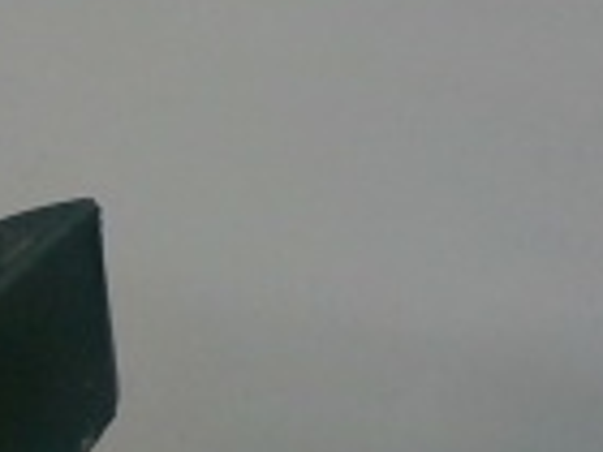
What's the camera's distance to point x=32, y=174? about 254 mm
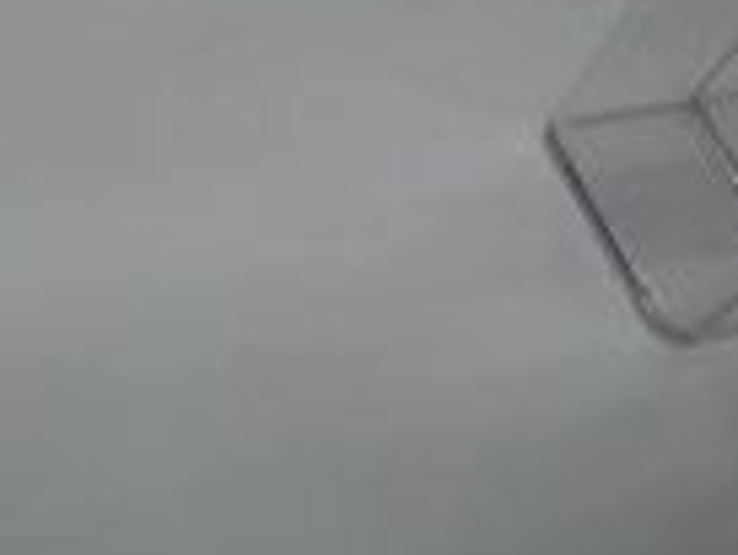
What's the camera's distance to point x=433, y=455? about 216 mm
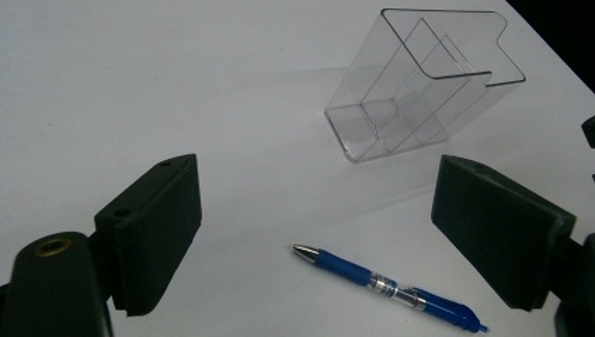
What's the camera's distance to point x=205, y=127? about 233 mm
